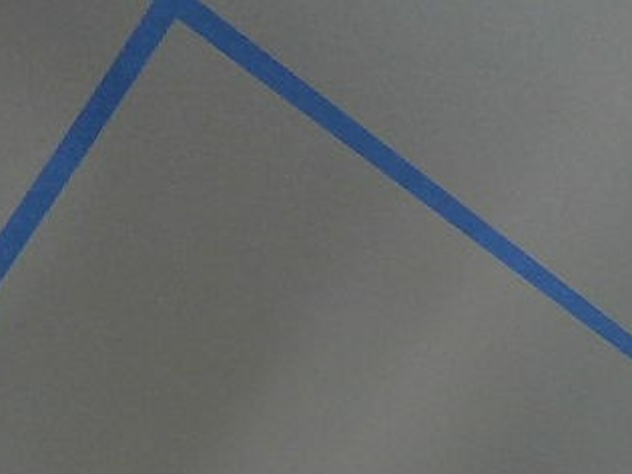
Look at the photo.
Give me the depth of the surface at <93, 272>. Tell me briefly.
In camera coordinates, the surface at <93, 272> has a depth of 369 millimeters.
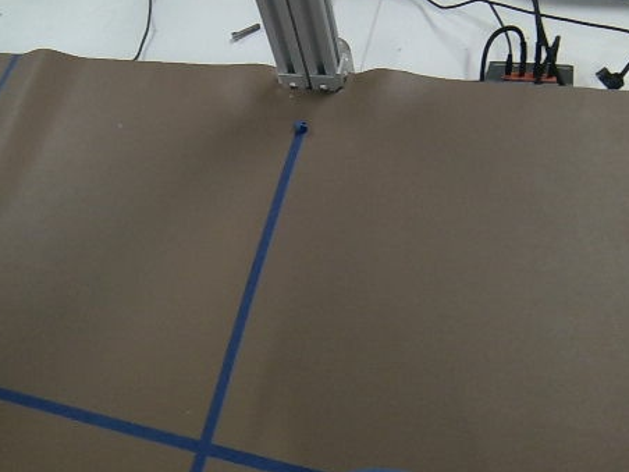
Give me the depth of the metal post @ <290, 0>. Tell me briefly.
In camera coordinates, the metal post @ <290, 0> has a depth of 577 millimeters.
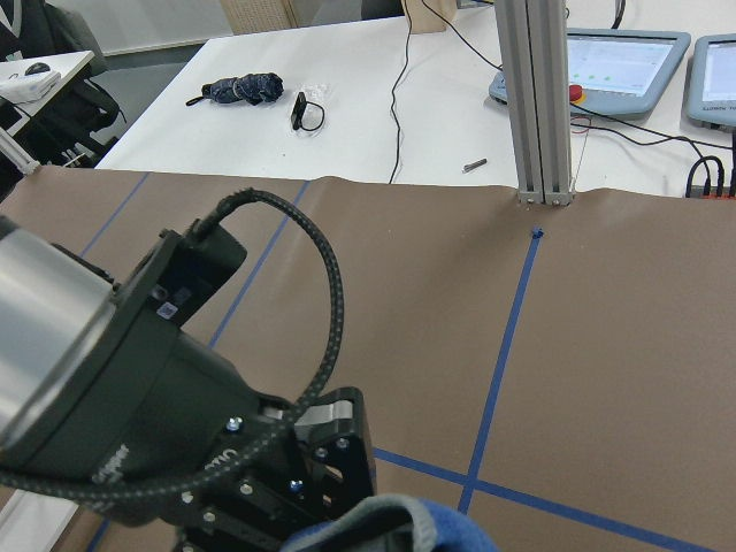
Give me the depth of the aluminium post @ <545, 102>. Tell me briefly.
In camera coordinates, the aluminium post @ <545, 102> has a depth of 585 millimeters.
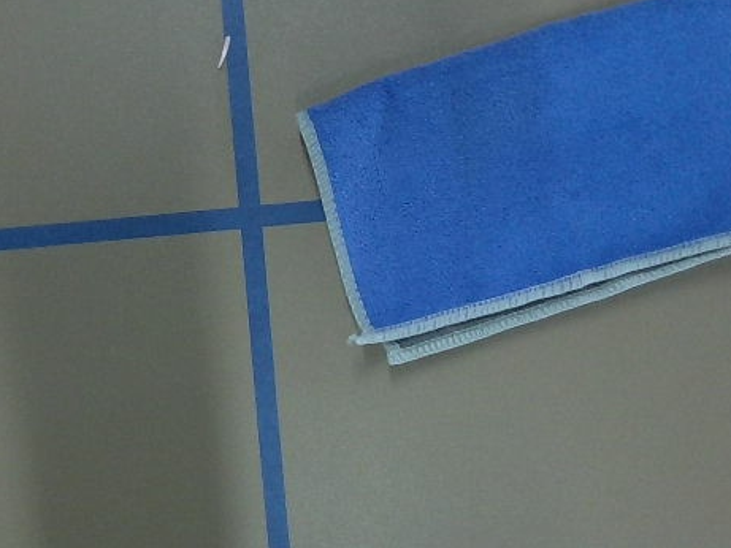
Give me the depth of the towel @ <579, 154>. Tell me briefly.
In camera coordinates, the towel @ <579, 154> has a depth of 332 millimeters.
